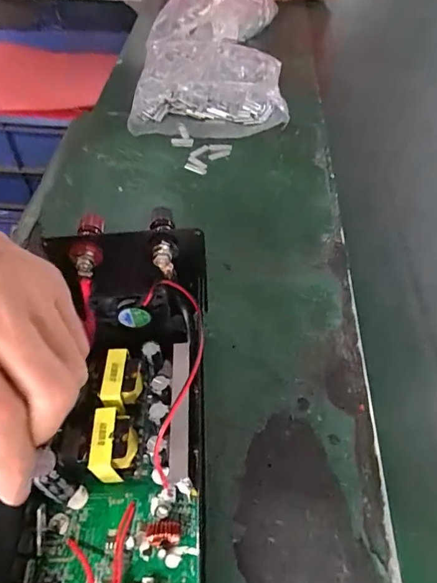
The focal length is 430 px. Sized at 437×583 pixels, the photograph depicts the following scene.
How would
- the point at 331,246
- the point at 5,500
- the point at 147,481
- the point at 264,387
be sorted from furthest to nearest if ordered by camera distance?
1. the point at 331,246
2. the point at 264,387
3. the point at 147,481
4. the point at 5,500

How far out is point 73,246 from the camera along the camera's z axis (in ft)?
0.828

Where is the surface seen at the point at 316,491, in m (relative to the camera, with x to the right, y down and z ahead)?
(0.060, 0.121, 0.257)

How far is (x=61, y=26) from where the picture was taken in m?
0.898

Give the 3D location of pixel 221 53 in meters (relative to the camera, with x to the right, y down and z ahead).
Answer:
(0.004, -0.284, 0.517)

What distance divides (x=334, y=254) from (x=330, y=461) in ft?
0.600

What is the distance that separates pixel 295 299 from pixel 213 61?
32.6 cm

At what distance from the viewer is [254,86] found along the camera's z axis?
1.536ft

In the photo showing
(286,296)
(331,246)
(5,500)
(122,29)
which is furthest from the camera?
(122,29)

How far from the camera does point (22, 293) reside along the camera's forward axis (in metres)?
0.175

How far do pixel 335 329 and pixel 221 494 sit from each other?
0.151 meters

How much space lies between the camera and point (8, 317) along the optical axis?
6.47 inches

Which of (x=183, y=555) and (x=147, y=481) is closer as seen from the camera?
(x=183, y=555)

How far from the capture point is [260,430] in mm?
281

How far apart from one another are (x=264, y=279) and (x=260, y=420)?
12.3cm

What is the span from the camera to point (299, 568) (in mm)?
230

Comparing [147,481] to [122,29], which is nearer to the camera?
[147,481]

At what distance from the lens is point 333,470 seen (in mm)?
266

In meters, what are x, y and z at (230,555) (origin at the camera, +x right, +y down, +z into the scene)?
(0.006, 0.146, 0.232)

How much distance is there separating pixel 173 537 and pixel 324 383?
5.65 inches

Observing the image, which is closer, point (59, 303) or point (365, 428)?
point (59, 303)

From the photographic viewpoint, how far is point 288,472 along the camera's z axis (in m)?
0.265
